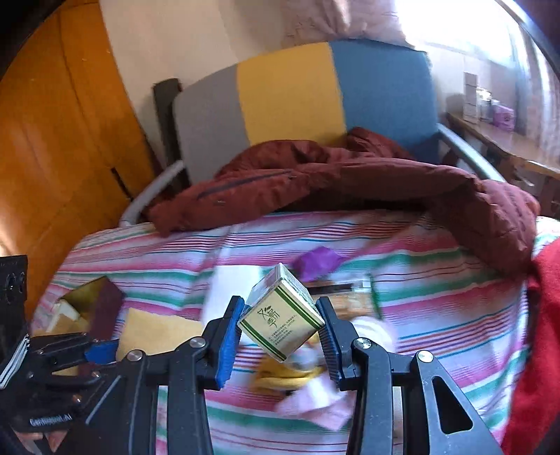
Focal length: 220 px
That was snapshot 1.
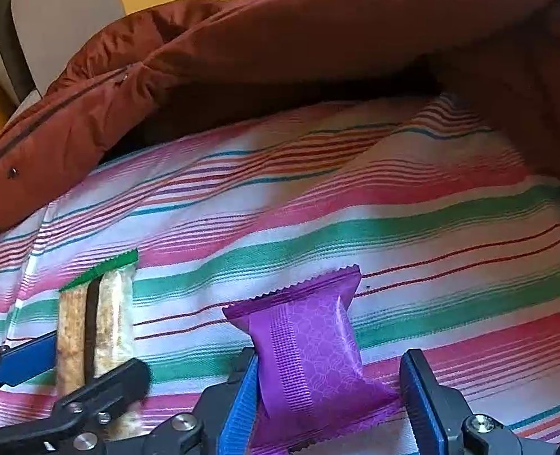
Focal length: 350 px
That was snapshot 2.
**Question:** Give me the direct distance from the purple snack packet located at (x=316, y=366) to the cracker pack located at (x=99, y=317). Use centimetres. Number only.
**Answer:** 11.6

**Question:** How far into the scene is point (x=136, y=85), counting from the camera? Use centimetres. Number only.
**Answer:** 20.4

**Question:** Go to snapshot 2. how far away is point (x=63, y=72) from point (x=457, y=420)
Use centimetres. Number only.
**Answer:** 41.8

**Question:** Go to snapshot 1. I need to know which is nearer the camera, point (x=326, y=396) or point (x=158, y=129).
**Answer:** point (x=326, y=396)

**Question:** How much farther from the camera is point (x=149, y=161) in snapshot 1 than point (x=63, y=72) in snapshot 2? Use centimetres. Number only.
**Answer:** 89.6

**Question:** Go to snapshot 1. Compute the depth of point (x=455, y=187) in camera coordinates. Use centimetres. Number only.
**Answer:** 18.8

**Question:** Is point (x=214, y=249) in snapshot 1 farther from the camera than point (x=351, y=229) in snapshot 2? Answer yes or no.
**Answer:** yes

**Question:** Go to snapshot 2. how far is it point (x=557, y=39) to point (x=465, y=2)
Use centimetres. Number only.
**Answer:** 4.1

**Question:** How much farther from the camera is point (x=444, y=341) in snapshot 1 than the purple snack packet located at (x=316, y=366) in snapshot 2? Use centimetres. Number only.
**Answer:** 5.4

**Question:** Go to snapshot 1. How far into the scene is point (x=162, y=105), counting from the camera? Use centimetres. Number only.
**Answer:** 82.8

